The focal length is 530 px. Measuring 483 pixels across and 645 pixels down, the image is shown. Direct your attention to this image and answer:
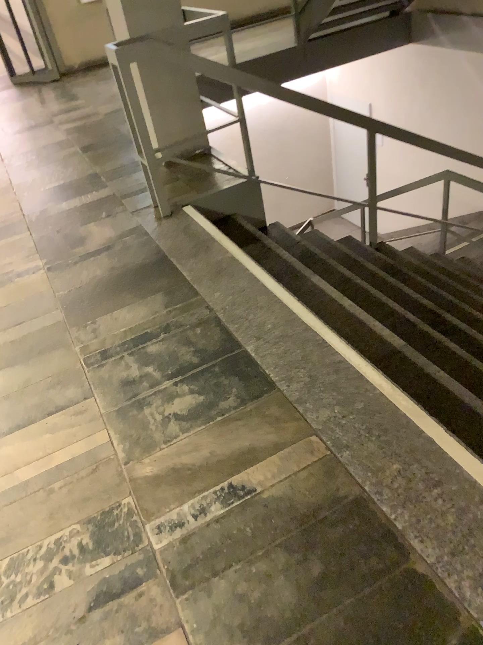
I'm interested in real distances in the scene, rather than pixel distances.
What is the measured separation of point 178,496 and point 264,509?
0.26 meters

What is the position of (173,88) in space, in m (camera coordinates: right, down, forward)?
(-0.43, -1.46, 3.44)

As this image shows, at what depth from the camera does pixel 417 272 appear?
357 centimetres

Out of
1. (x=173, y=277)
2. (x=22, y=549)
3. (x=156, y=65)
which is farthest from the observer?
(x=156, y=65)

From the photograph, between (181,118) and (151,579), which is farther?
(181,118)

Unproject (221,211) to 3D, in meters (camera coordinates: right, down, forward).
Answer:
(-0.12, -0.65, 3.35)

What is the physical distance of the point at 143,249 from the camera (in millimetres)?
2854

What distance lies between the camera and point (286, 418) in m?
1.74

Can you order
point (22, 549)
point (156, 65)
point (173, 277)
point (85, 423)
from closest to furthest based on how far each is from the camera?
point (22, 549) < point (85, 423) < point (173, 277) < point (156, 65)

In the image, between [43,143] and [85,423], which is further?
[43,143]

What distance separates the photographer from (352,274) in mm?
2977

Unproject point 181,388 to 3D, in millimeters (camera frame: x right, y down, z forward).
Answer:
(-216, 264, 1947)

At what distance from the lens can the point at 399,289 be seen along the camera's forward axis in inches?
118

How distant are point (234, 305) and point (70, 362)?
0.72 metres

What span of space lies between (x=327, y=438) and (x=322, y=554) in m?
0.37

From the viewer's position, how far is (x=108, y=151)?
4.33m

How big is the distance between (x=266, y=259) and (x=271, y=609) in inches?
71.2

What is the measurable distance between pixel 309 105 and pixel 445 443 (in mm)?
2298

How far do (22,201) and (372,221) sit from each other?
2462 millimetres

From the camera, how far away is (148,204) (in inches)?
130

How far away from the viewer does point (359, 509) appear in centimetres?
144

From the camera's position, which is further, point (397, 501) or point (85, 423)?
point (85, 423)

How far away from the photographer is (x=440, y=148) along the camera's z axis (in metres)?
3.85
